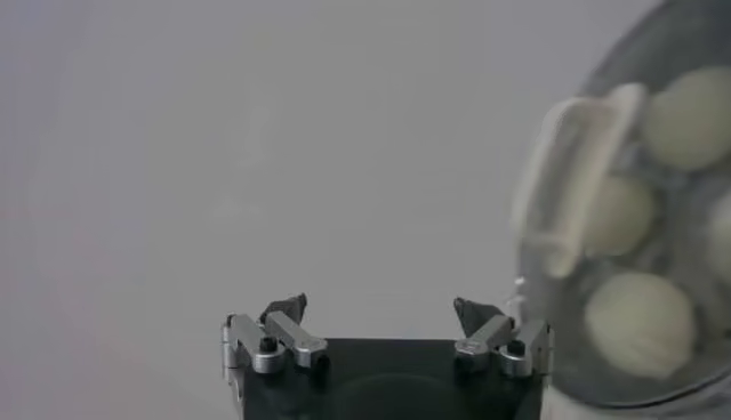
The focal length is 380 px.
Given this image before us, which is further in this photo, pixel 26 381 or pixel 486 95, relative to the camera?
pixel 26 381

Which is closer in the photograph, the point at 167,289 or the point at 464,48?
the point at 464,48

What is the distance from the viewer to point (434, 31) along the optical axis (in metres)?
0.502

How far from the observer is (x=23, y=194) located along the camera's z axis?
1.802 ft

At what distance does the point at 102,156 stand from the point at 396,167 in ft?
1.404

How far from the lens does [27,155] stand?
0.546m

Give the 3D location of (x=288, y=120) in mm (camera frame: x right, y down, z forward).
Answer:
(-110, -127, 522)

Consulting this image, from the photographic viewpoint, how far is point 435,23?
0.502 meters

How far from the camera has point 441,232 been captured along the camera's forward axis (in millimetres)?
512

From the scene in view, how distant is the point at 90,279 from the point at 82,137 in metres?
0.208

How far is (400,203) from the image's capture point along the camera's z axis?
1.689 ft

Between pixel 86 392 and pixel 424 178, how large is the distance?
1.950 feet

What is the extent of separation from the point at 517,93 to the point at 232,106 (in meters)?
0.391

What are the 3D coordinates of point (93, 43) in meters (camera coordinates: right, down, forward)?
(-0.395, -0.242, 0.535)

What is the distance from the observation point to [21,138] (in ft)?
1.789

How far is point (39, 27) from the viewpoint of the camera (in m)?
0.537
